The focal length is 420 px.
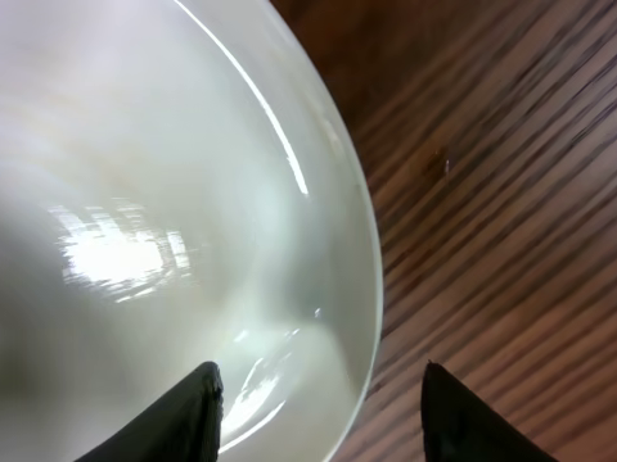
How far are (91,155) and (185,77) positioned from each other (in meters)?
0.030

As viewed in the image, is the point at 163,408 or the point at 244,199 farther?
the point at 244,199

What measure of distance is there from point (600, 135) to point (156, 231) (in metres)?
0.109

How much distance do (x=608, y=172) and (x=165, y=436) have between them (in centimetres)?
10.9

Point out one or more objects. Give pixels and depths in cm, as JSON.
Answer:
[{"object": "plain plate", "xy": [107, 231], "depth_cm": 10.7}]

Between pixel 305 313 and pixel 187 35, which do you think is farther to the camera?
pixel 305 313

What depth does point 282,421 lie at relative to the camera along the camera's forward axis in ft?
0.380

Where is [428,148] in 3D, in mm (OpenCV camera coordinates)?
(28, -19, 96)

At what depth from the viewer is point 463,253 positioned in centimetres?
10.5

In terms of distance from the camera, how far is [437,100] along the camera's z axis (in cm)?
9.2

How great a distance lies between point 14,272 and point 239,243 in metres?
0.059

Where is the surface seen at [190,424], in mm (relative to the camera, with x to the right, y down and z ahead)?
(-21, 34, 74)

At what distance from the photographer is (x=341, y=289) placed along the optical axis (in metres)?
0.102

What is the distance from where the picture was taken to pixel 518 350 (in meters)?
0.115

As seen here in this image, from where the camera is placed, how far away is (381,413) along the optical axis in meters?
0.126

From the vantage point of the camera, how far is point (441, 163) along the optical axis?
0.097 m

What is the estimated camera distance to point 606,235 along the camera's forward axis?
0.334 feet
